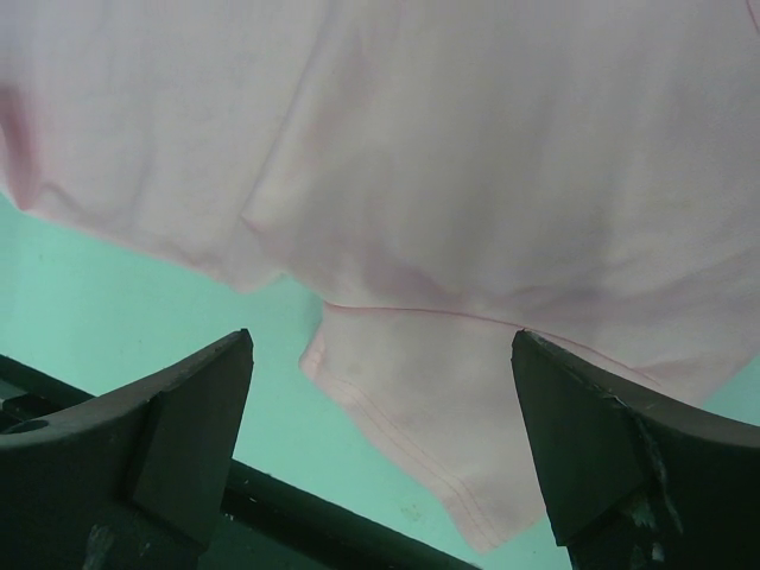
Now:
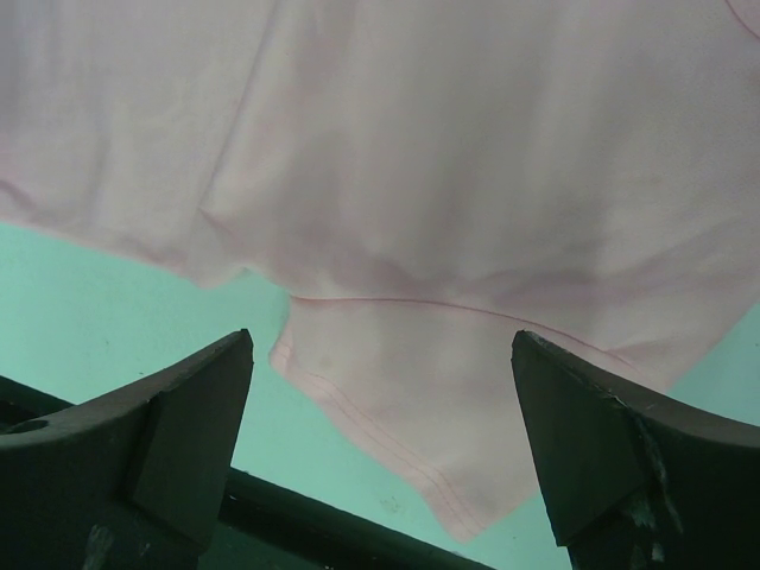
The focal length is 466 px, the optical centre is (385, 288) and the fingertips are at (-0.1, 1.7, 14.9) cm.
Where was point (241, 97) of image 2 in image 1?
[286, 113]
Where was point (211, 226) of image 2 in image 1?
[251, 232]
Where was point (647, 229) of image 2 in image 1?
[675, 251]
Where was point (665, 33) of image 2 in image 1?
[699, 66]
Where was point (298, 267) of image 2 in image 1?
[333, 275]
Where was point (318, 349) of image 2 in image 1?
[349, 356]
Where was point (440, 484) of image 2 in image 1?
[462, 494]
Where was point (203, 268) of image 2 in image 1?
[240, 274]
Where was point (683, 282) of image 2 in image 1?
[711, 303]
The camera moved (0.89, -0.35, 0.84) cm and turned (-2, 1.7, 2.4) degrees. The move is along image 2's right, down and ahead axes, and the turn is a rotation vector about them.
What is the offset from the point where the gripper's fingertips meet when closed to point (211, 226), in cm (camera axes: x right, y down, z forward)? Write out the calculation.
In image 1: (251, 232)
Lens distortion: small
Corrected for the turn = (251, 232) rotated by (2, -1.7, -2.4) degrees = (233, 221)
Shift in x = 233 - 211 = 22 px
Pixels from centre = 233 - 385 = -152 px
Depth = (focal length * move right - pixels from centre * move ahead) / shift = (466 * 0.89 - (-152) * 0.84) / 22 = (414.74 - (-127.68)) / 22 = 542.42 / 22 = 24.7 cm
Right of the camera = (x - centre x) * depth / focal length = (211 - 385) * 24.7 / 466 = -9.2 cm
Down from the camera = (y - centre y) * depth / focal length = (226 - 288) * 24.7 / 466 = -3.3 cm
From the fingertips = (right, down, depth) - fingertips = (-9.2, -3.3, 24.7) - (-0.1, 1.7, 14.9) = (-9.1, -5.0, 9.8) cm
If I closed now, would that point be between the fingertips? no
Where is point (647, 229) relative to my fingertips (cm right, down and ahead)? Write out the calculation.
In image 1: (675, 251)
Lens distortion: small
Corrected for the turn = (675, 251) rotated by (2, -1.7, -2.4) degrees = (655, 224)
Shift in x = 655 - 647 = 8 px, too small to triangulate
Depth by eye: about 19.0 cm
Right of the camera = (x - centre x) * depth / focal length = (647 - 385) * 19.0 / 466 = 10.7 cm
Down from the camera = (y - centre y) * depth / focal length = (229 - 288) * 19.0 / 466 = -2.4 cm
From the fingertips = (right, down, depth) - fingertips = (10.7, -2.4, 19.0) - (-0.1, 1.7, 14.9) = (10.8, -4.1, 4.1) cm
If I closed now, would that point be between the fingertips? no
